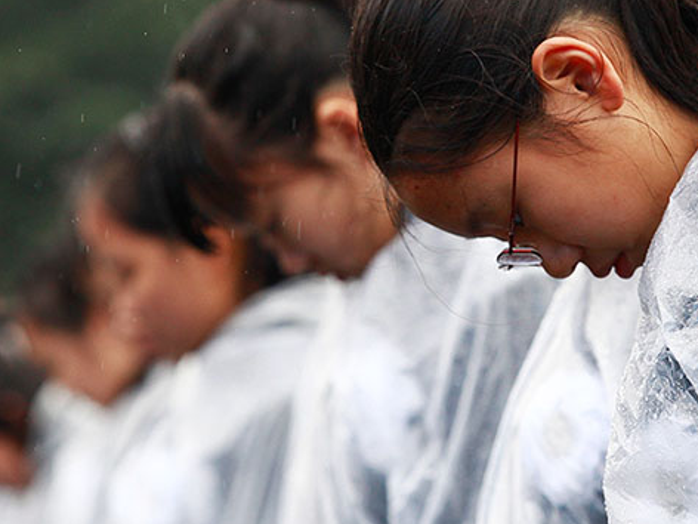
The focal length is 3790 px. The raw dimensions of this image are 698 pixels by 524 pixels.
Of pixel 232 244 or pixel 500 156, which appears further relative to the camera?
pixel 232 244

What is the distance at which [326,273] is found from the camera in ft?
18.1

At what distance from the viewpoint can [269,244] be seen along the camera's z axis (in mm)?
5718

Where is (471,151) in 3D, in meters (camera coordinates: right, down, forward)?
(0.11, -0.10, 3.34)

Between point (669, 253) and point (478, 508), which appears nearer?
point (669, 253)

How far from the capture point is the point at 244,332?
6.67m

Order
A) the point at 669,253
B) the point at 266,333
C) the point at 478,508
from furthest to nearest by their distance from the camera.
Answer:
1. the point at 266,333
2. the point at 478,508
3. the point at 669,253

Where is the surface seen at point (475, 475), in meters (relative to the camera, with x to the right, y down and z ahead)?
(0.17, 0.28, 5.00)

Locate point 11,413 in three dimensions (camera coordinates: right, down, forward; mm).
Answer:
(-902, 404, 10102)

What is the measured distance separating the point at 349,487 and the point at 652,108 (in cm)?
217

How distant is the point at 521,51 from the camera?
3.27 metres

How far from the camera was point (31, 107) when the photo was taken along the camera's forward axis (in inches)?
1204

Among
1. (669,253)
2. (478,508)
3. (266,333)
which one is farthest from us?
(266,333)

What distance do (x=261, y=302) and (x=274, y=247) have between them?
1049mm

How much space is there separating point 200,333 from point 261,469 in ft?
1.84

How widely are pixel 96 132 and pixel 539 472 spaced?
24.2m

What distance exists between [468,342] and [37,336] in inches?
211

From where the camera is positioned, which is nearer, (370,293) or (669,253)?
(669,253)

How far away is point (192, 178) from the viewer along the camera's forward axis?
567cm

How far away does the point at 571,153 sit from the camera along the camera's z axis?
129 inches

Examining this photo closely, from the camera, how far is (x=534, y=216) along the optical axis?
11.0 feet

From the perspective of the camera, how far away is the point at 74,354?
983 cm

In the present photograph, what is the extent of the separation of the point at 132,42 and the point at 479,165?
26882mm
